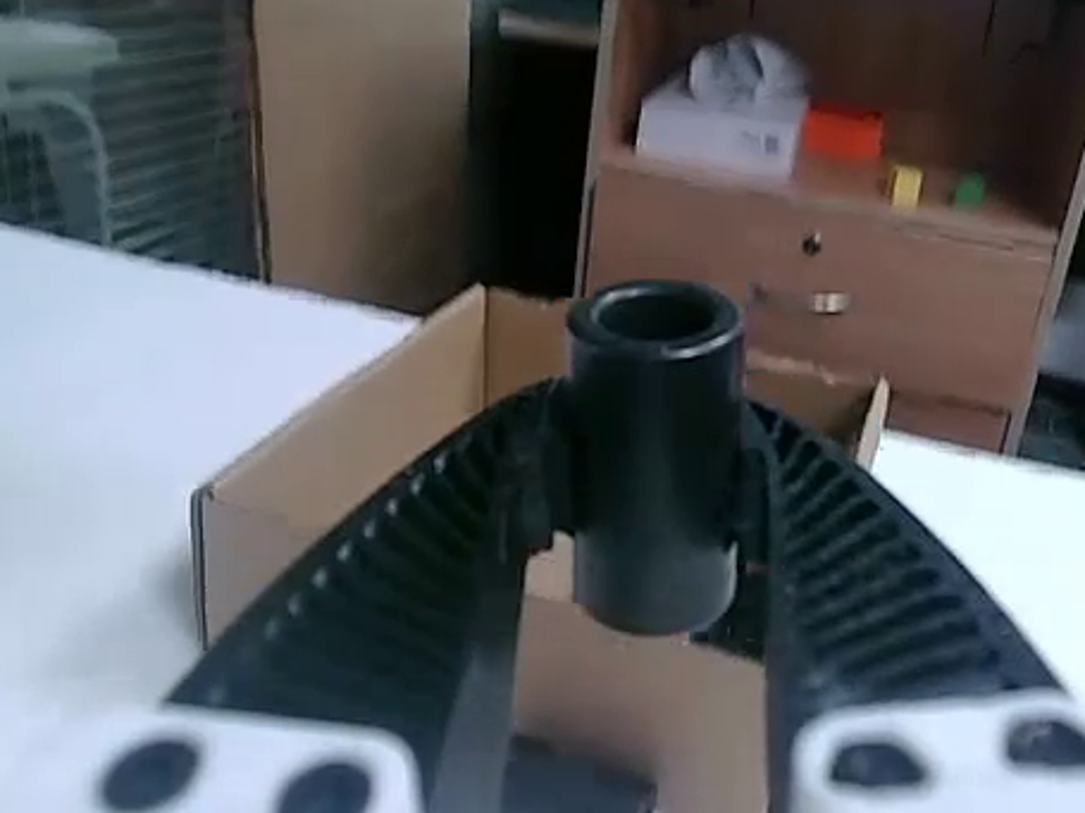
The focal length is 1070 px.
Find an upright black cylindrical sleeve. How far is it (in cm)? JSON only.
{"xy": [654, 354], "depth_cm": 12.1}
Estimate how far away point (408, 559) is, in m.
0.102
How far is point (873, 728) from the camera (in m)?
0.079
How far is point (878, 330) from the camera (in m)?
1.392
